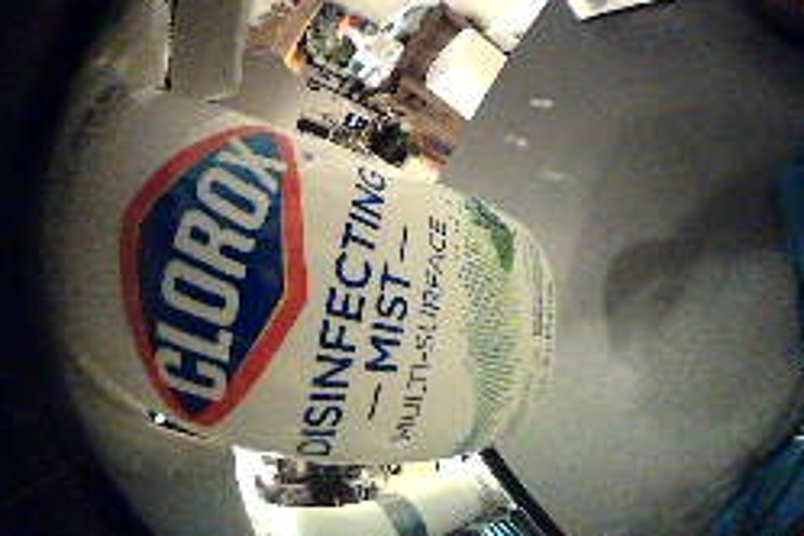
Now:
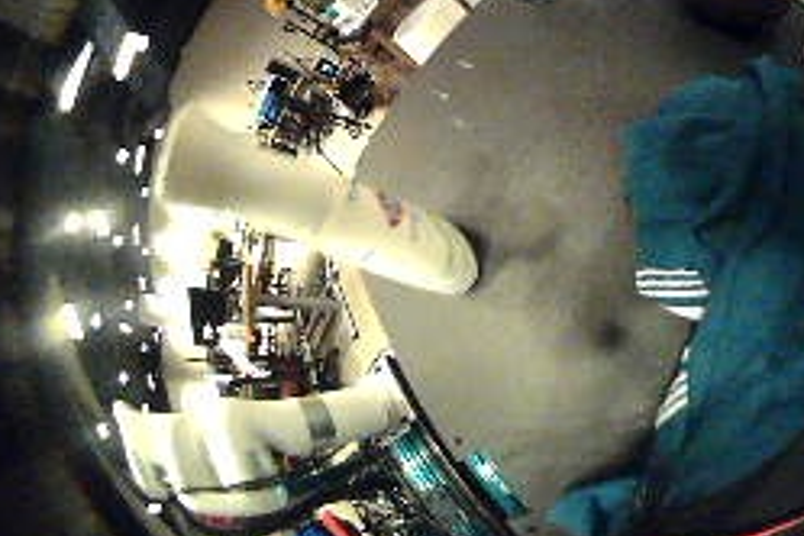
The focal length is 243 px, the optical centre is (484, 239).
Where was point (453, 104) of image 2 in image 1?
[531, 151]
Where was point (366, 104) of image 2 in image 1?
[399, 155]
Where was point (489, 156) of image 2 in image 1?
[609, 215]
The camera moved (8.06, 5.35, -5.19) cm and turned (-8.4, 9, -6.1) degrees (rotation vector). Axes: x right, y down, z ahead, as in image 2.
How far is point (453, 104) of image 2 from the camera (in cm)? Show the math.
In image 1: (531, 151)
Lens distortion: too large to triangulate
Depth by eye ≈ 33.6 cm
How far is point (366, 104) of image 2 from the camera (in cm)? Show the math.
In image 1: (399, 155)
Lens distortion: too large to triangulate
Depth by eye ≈ 224.0 cm
